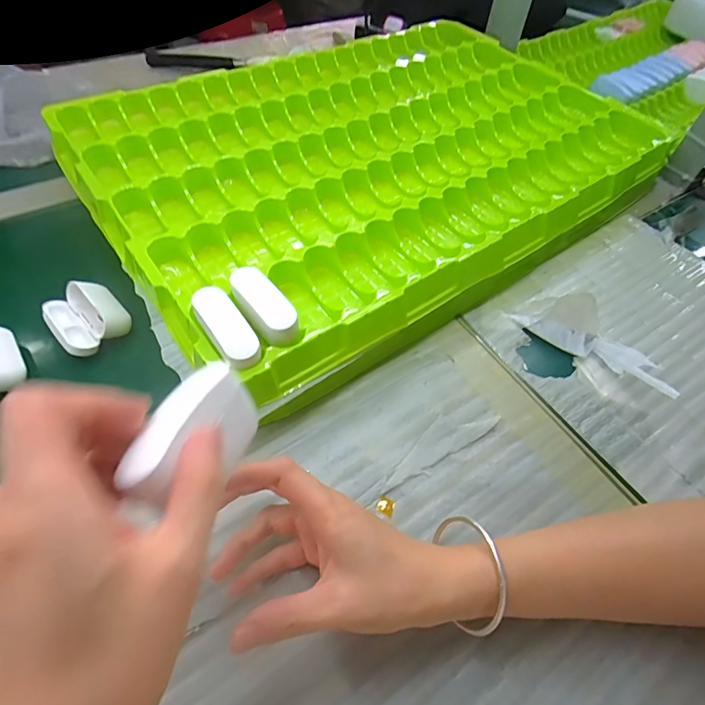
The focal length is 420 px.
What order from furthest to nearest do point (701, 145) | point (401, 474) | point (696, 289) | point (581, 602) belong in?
point (701, 145)
point (696, 289)
point (401, 474)
point (581, 602)

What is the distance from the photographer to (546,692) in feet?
0.772

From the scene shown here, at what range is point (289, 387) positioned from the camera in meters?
0.296

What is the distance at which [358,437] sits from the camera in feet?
1.035

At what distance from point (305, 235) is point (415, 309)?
12.2 cm

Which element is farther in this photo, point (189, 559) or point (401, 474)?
point (401, 474)

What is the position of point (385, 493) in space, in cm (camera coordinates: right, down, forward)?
(2.4, 9.7, 29.5)

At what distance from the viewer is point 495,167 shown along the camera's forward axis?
41.9cm

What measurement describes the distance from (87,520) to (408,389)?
0.244m

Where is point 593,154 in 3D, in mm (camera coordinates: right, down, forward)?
(279, -229, 475)

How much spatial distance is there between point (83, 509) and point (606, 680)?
0.283 m

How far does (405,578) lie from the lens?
21.6cm

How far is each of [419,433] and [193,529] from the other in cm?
20.3

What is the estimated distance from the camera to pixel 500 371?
35.7 cm

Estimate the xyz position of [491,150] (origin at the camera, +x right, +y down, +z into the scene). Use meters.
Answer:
(0.162, -0.235, 0.481)

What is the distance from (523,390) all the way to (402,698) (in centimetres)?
22.3

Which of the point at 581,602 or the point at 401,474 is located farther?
the point at 401,474

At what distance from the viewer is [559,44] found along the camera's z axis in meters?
0.730

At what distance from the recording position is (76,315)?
1.215 feet

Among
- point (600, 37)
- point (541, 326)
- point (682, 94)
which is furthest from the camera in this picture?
point (600, 37)

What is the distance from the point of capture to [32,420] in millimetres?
131

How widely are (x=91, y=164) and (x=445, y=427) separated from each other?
1.305ft

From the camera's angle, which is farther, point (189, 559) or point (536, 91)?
point (536, 91)
